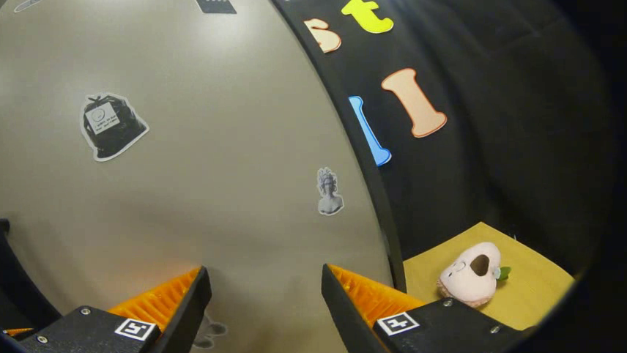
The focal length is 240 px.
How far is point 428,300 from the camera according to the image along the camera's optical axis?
46.8 centimetres

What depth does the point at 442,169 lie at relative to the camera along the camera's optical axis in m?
0.786

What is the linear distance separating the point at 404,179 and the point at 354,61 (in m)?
0.563

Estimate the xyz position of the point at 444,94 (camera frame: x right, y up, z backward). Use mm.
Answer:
(550, 349, -787)

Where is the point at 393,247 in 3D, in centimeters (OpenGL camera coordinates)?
(11.6, -11.1, -30.0)

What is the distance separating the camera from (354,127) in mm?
268

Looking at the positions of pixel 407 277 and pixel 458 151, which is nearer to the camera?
pixel 407 277

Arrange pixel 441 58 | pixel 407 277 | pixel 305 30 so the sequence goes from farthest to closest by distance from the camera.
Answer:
pixel 441 58 → pixel 407 277 → pixel 305 30

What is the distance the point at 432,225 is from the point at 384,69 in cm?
70.1

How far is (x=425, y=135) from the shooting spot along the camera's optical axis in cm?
79.8

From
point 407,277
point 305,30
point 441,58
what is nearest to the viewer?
point 305,30

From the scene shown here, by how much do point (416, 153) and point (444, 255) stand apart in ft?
1.359

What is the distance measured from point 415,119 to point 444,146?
0.160 meters

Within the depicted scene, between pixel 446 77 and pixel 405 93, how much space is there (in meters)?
0.228

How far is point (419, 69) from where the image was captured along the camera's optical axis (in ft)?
2.642

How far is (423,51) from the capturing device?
0.799 metres

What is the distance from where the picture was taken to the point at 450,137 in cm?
78.4

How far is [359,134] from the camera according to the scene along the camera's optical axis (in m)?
0.271

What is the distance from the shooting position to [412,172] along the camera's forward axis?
0.799 meters

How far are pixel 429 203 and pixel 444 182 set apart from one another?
105 mm

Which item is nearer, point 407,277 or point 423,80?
point 407,277

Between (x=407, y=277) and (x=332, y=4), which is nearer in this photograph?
(x=407, y=277)

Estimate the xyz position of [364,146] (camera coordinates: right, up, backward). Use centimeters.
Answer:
(6.2, 3.9, -27.3)
